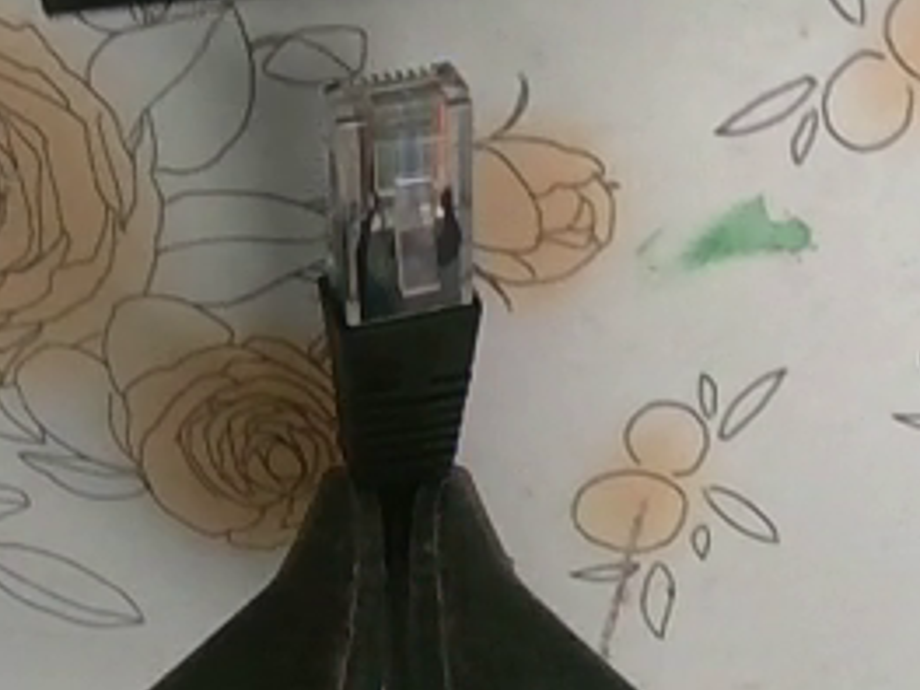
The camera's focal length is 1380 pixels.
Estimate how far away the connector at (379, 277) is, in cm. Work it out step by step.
True size ≈ 1.3 cm
Endpoints: (322, 280), (469, 274)
Size in the image = √((469 − 322)² + (280 − 274)²) = 147 px
Depth = focal length × true size ÷ size in the image = 1380 × 1.3 ÷ 147 = 12.2 cm
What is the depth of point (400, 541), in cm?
12.3
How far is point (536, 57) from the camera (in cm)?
13.0
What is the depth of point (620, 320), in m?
0.143
